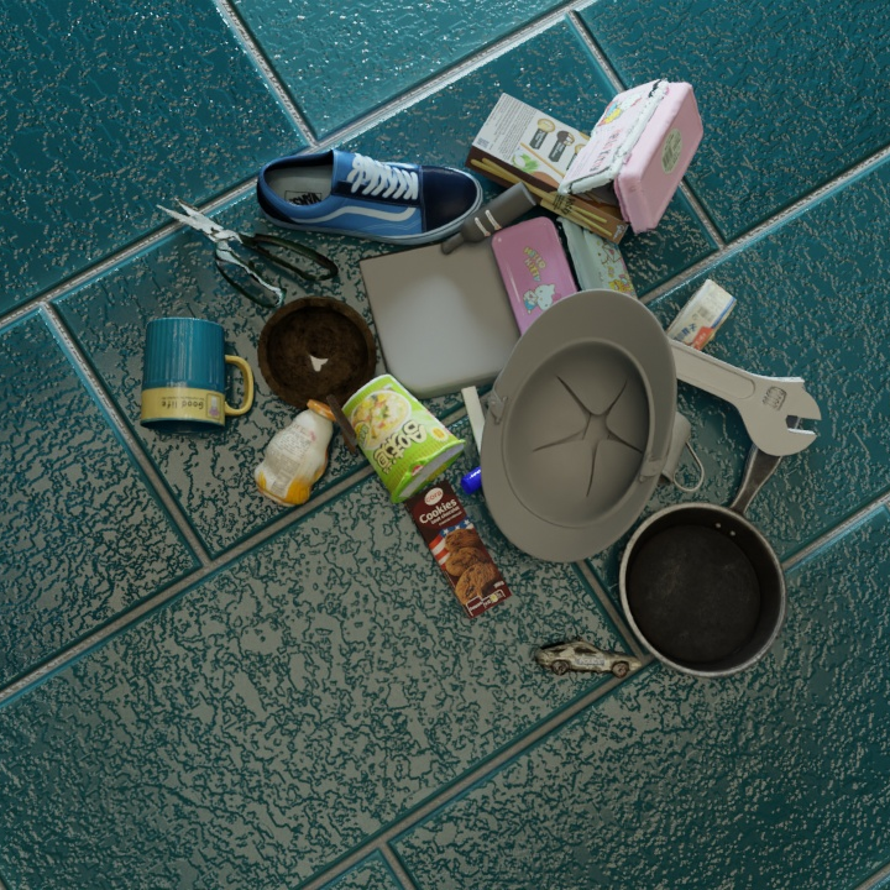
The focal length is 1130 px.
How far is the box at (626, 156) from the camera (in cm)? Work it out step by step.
Edges: (691, 84), (621, 215)
Actual span: about 16.1 cm
Span in pixels = sqrt((691 - 621)^2 + (215 - 84)^2) = 149 px
Distance = focal length * actual span / span in pixels = 1130 * 16.1 / 149 = 122.1 cm
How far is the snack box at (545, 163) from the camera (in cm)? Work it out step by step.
Edges: (471, 145), (627, 226)
Actual span: about 19.2 cm
Span in pixels = sqrt((627 - 471)^2 + (226 - 145)^2) = 176 px
Distance = focal length * actual span / span in pixels = 1130 * 19.2 / 176 = 123.3 cm
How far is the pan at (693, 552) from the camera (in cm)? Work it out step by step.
Edges: (752, 432), (752, 664)
Actual span: about 25.1 cm
Span in pixels = 664 - 432 = 232 px
Distance = focal length * actual span / span in pixels = 1130 * 25.1 / 232 = 122.3 cm
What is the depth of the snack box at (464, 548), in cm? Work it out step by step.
Edges: (425, 489), (491, 608)
Actual span: about 14.4 cm
Span in pixels = sqrt((491 - 425)^2 + (608 - 489)^2) = 136 px
Distance = focal length * actual span / span in pixels = 1130 * 14.4 / 136 = 119.6 cm
